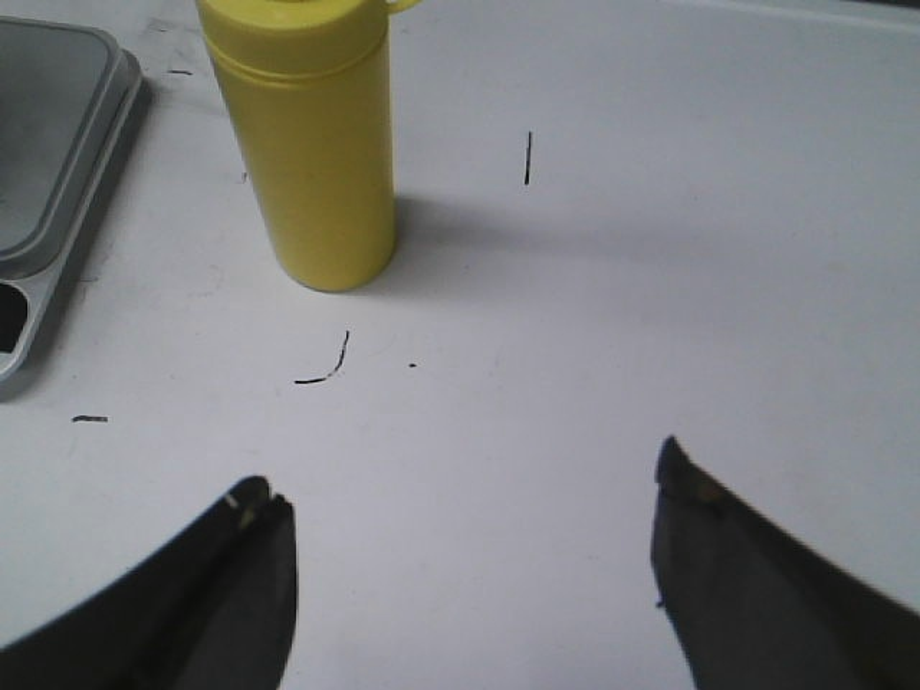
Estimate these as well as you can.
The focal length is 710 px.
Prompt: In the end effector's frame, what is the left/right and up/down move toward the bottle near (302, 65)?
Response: 5.3 centimetres left, 7.0 centimetres up

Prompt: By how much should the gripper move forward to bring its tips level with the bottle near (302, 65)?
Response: 14.5 centimetres

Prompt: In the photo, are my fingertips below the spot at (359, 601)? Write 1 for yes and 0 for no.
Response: 0

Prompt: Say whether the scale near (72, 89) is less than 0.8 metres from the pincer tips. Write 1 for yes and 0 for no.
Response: 1

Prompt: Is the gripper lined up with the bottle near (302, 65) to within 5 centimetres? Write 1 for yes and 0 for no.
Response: 0

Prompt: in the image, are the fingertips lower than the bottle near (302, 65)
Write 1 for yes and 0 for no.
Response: 1

